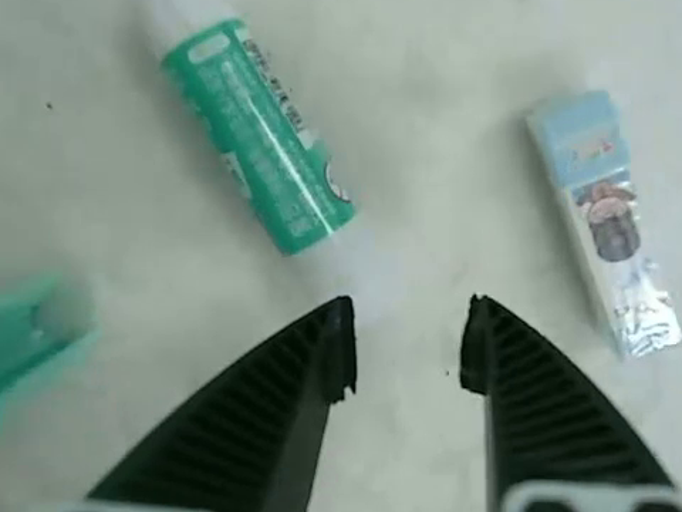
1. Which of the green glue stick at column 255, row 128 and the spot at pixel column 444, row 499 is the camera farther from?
spot at pixel column 444, row 499
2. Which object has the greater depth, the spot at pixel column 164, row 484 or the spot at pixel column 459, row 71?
spot at pixel column 459, row 71
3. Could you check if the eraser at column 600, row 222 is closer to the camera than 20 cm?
yes
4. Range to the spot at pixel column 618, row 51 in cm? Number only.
13.4
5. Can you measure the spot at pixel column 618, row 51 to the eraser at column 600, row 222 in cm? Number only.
3.8
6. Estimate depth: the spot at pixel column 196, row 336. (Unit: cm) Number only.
15.7
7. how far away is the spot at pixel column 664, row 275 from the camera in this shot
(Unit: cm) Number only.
14.4
